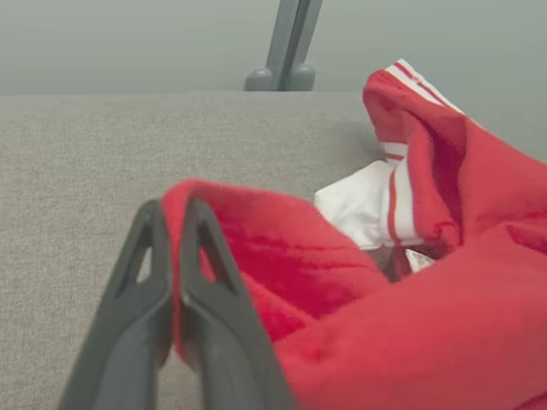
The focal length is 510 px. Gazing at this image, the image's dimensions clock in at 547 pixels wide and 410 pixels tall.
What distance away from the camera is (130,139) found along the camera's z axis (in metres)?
0.36

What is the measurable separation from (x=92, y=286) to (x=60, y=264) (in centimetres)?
2.3

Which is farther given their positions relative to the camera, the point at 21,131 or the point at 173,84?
the point at 173,84

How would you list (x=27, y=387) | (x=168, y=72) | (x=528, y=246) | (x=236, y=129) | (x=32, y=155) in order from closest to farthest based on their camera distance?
(x=27, y=387) < (x=528, y=246) < (x=32, y=155) < (x=236, y=129) < (x=168, y=72)

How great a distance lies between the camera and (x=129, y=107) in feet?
1.32

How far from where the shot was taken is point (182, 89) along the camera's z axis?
0.73m

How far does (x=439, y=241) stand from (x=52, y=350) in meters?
0.19

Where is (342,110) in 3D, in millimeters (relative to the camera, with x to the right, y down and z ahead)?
(59, -83, 459)

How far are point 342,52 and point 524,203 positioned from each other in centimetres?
57.2

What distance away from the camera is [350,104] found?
1.567ft

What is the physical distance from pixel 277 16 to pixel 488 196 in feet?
1.70

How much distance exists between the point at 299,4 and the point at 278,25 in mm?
40

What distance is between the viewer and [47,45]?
0.62 m

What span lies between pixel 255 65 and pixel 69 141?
1.492 feet

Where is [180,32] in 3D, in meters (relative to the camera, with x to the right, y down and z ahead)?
(-0.125, -0.234, 0.677)

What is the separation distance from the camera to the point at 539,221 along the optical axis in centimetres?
27.9

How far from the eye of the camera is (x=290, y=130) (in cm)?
41.0

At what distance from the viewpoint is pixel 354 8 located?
750 millimetres

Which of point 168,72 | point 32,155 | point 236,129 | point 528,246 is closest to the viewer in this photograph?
point 528,246

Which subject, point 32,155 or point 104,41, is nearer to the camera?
point 32,155

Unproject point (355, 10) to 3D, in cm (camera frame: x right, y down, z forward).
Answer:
(11.6, -28.0, 75.3)

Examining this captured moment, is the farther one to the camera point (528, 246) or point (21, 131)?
point (21, 131)

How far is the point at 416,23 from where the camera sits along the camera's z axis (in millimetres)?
801
